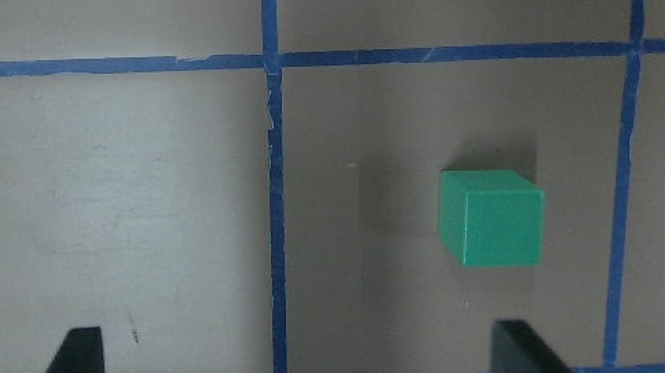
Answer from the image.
the green block at x=490, y=209 broader than 3 inches
Answer in JSON.
Answer: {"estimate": false}
